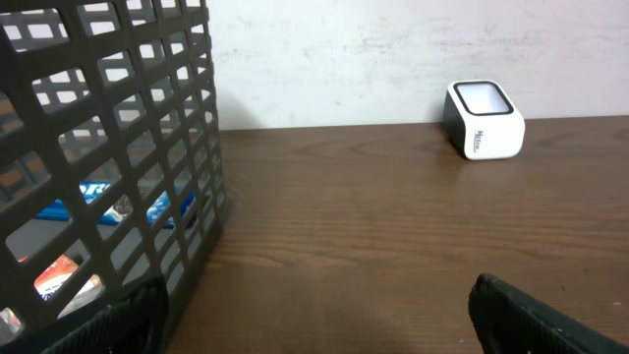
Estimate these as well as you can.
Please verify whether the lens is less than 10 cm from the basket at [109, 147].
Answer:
no
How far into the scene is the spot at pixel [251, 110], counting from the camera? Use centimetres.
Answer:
roughly 59.8 cm
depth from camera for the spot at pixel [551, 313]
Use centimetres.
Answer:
roughly 6.8 cm
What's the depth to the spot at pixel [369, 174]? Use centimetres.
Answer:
roughly 45.6 cm
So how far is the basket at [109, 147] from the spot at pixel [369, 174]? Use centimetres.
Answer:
roughly 34.5 cm
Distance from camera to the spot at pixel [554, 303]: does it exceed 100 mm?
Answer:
yes
